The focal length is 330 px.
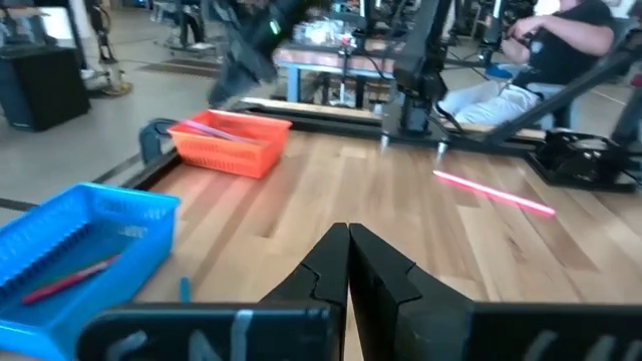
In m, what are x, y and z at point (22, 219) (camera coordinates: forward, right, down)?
(0.273, -0.255, 0.031)

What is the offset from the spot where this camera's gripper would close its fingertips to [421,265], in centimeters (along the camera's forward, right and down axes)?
(23.2, 9.4, 6.7)

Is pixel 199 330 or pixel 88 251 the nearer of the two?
pixel 199 330

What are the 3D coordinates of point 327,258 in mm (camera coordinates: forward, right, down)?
(77, 1, 18)

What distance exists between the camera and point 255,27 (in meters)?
0.384

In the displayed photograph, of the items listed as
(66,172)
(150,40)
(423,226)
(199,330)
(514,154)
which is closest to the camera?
(199,330)

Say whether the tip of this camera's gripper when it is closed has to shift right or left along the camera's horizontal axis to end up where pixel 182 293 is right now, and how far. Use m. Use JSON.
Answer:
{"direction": "left", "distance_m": 0.135}

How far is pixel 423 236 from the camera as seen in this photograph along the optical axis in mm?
385

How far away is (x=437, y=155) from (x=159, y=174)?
0.462m

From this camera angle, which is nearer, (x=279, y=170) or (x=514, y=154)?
(x=279, y=170)

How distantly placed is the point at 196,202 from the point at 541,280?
1.323 feet

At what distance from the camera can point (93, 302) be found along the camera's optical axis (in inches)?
8.91

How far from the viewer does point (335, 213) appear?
41.5 centimetres

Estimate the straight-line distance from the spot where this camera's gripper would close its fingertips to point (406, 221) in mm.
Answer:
317

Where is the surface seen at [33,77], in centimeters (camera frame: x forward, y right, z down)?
(242.5, -218.5, -79.6)

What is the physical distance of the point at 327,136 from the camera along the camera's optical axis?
0.640 meters

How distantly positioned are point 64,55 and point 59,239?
10.559 ft

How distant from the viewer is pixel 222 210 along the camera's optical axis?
1.322 ft

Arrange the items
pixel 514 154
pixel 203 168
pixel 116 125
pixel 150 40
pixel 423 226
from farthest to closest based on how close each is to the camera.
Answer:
pixel 150 40, pixel 116 125, pixel 514 154, pixel 203 168, pixel 423 226

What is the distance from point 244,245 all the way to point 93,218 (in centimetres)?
15.7

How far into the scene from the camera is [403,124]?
63.2cm

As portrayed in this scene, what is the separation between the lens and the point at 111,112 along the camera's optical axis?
295.5 centimetres

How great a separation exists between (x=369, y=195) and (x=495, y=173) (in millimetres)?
241

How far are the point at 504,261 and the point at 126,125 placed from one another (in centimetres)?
306.3

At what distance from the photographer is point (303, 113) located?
0.705 meters

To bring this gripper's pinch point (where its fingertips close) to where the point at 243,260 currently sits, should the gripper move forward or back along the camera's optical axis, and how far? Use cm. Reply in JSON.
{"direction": "forward", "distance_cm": 22.1}
